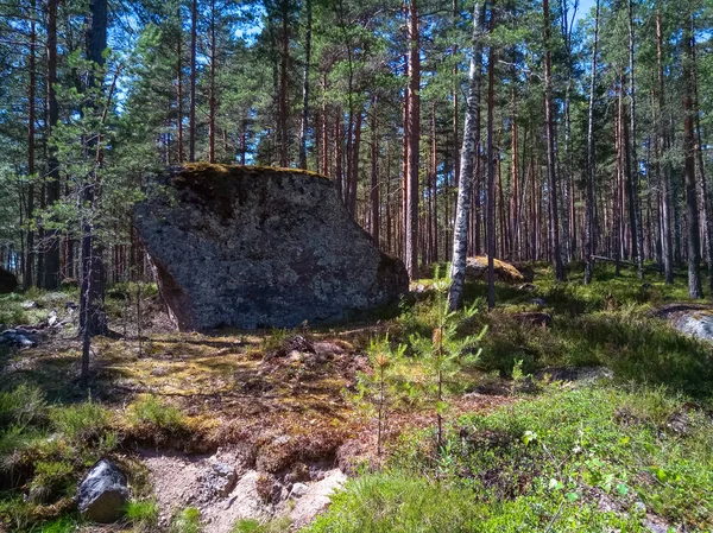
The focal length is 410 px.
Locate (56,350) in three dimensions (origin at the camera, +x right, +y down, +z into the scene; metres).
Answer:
(-5.24, 1.47, 7.12)

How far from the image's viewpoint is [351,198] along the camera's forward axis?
17391 millimetres

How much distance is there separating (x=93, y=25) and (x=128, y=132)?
358 centimetres

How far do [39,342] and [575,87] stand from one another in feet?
77.1

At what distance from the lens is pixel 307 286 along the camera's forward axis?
11156 mm

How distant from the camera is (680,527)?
2.62 meters

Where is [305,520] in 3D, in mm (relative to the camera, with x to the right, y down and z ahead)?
(-440, 2217, 3555)

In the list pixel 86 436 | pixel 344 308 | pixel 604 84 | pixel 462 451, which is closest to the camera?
pixel 462 451

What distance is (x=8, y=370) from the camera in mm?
5969

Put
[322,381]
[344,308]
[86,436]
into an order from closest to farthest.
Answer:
1. [86,436]
2. [322,381]
3. [344,308]

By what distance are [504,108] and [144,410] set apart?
1973cm

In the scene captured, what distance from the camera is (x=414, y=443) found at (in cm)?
386

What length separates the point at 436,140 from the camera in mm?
23797

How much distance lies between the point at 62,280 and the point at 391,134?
17264mm

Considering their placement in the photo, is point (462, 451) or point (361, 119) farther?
point (361, 119)

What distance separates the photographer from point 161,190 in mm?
6289

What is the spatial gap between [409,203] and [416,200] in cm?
27

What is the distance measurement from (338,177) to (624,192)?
21428 millimetres

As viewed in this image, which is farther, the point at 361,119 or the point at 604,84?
the point at 604,84

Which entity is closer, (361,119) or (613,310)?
(613,310)

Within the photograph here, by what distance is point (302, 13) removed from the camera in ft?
52.8

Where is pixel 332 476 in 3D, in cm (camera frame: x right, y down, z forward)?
(-24, 207, 402)

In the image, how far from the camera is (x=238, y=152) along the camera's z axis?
24.2 m
